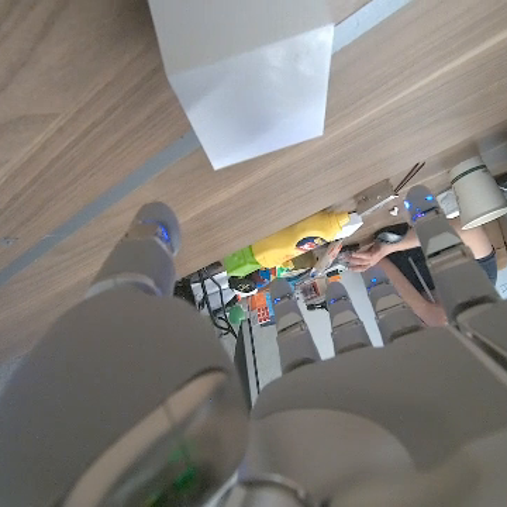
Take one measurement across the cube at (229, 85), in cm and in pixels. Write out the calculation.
Physical size ≈ 6.9 cm
Edge pixels: (171, 85), (328, 85)
Size in pixels = 328 - 171 = 157 px
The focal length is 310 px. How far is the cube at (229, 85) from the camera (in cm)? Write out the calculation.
Depth = focal length × physical size / size in pixels = 310 × 6.9 / 157 = 13.6 cm
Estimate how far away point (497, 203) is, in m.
0.565
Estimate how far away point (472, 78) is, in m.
0.289
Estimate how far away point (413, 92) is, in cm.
28.3
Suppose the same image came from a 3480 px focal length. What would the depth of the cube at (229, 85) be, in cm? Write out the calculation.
Depth = focal length × physical size / size in pixels = 3480 × 6.9 / 157 = 152.9 cm
